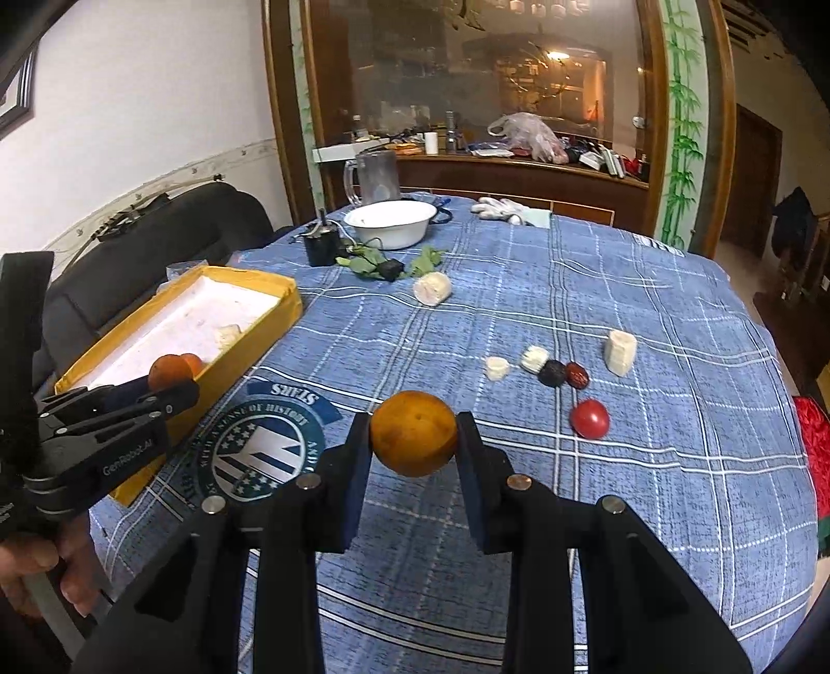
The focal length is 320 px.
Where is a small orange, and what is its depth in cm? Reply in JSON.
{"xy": [194, 359], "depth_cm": 25.7}
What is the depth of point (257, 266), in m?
0.454
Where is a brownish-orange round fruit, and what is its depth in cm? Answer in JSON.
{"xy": [413, 431], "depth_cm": 9.9}
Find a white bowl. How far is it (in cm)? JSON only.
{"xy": [396, 230], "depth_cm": 42.0}
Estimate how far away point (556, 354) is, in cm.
26.5
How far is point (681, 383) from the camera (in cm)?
21.6
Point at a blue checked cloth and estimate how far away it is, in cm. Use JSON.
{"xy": [410, 551], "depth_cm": 15.2}
